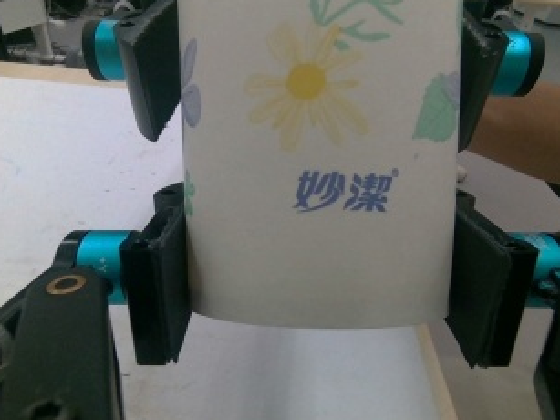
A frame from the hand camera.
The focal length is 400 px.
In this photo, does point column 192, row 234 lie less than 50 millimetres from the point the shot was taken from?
no
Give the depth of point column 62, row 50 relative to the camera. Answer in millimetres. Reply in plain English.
The camera sees point column 62, row 50 at a depth of 2486 millimetres.
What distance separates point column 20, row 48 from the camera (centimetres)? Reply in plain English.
The distance between the lens and point column 20, row 48 is 226.7 centimetres.
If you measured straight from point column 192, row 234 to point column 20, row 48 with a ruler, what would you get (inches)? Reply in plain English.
Taking depth into account, point column 192, row 234 and point column 20, row 48 are 111.3 inches apart.
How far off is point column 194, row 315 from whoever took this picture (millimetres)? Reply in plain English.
The range from the camera to point column 194, row 315 is 226 millimetres.
